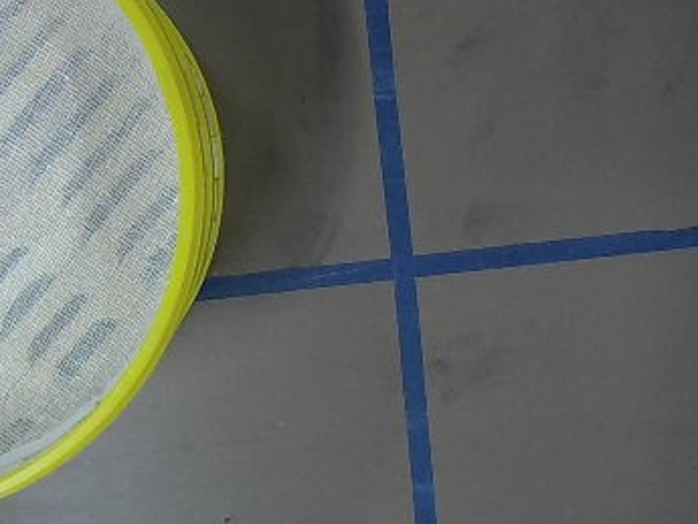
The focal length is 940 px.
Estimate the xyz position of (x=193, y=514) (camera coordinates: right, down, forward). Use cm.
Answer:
(-7.2, 11.7, 43.2)

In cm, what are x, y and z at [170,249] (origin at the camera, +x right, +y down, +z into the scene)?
(-6.2, -0.4, 32.1)

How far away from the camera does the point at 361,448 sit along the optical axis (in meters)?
0.431

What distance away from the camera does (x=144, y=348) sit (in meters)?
0.293

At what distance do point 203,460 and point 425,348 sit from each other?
0.114m

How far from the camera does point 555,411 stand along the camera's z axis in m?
0.433

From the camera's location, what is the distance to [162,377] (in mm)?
422

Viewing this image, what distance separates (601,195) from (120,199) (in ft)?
0.706

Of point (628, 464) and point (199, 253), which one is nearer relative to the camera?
point (199, 253)

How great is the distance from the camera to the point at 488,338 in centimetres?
42.7

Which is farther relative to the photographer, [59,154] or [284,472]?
[284,472]

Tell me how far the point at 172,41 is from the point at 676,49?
222 mm

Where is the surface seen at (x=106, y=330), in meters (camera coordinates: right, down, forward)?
(-0.085, 0.024, 0.323)

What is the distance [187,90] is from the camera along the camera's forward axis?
0.289 m

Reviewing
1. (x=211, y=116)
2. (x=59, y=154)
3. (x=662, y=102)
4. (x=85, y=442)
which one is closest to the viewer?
(x=85, y=442)

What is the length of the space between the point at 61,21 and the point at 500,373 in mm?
243

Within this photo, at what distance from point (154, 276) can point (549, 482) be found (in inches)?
8.64

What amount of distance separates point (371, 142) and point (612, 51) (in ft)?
0.366

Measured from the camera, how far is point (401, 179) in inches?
16.31

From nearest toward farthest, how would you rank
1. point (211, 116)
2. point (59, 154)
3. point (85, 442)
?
1. point (85, 442)
2. point (59, 154)
3. point (211, 116)

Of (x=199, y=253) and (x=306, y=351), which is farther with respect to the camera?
(x=306, y=351)

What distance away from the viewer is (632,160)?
41.8cm

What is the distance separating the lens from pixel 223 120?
1.334 ft
